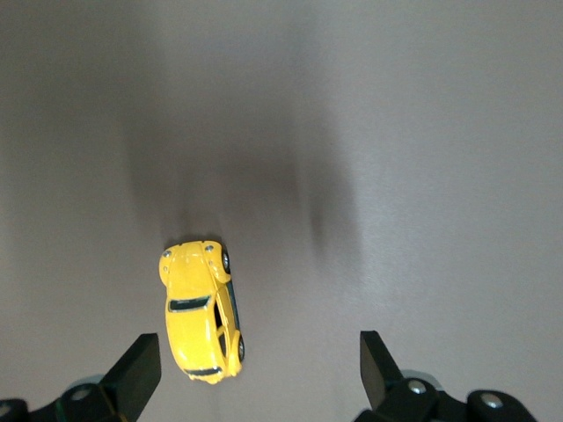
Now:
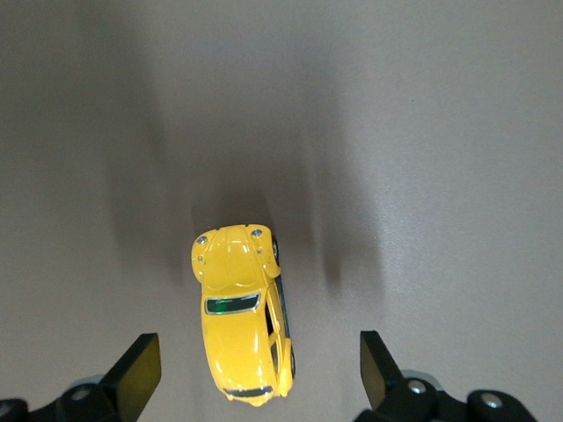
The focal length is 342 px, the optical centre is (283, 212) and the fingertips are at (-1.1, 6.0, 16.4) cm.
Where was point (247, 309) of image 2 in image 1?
[200, 308]
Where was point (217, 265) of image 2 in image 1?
[178, 273]
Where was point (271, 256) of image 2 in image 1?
[220, 266]
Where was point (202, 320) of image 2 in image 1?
[166, 316]
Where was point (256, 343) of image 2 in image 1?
[207, 334]
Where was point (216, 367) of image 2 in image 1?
[178, 352]
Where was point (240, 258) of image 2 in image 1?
[196, 268]
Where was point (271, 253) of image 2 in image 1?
[220, 264]
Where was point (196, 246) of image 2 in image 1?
[163, 258]
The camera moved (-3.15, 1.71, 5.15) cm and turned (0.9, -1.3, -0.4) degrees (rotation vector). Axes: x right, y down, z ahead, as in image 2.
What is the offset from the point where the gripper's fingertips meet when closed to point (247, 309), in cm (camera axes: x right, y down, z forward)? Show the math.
Match in image 1: (200, 308)
Lens distortion: small
Corrected for the turn = (200, 308) rotated by (-0.9, 1.3, 0.4) degrees = (207, 313)
Disparity in x = 207 − 247 = -40 px
Pixels from centre = 207 − 283 = -76 px
Depth = (focal length × move right − pixels from centre × move ahead) / disparity = (342 × (-3.15) − (-76) × 5.15) / (-40) = (-1077.3 − (-391.4)) / (-40) = -685.9 / (-40) = 17.1 cm
Right of the camera = (x − centre x) × depth / focal length = (247 − 283) × 17.1 / 342 = -1.8 cm
Down from the camera = (y − centre y) × depth / focal length = (309 − 212) × 17.1 / 342 = 4.9 cm
From the fingertips = (right, down, depth) − fingertips = (-1.8, 4.9, 17.1) − (-1.1, 6.0, 16.4) = (-0.7, -1.1, 0.7) cm
Between the fingers? maybe
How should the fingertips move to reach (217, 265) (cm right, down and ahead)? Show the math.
Match in image 1: (178, 273)
Lens distortion: small
Corrected for the turn = (178, 273) rotated by (-0.9, 1.3, 0.4) degrees = (186, 277)
Disparity in x = 186 − 217 = -31 px
Pixels from centre = 186 − 283 = -97 px
Depth = (focal length × move right − pixels from centre × move ahead) / disparity = (342 × (-3.15) − (-97) × 5.15) / (-31) = (-1077.3 − (-499.55)) / (-31) = -577.75 / (-31) = 18.6 cm
Right of the camera = (x − centre x) × depth / focal length = (217 − 283) × 18.6 / 342 = -3.6 cm
Down from the camera = (y − centre y) × depth / focal length = (265 − 212) × 18.6 / 342 = 2.9 cm
From the fingertips = (right, down, depth) − fingertips = (-3.6, 2.9, 18.6) − (-1.1, 6.0, 16.4) = (-2.5, -3.1, 2.2) cm
Between the fingers? no
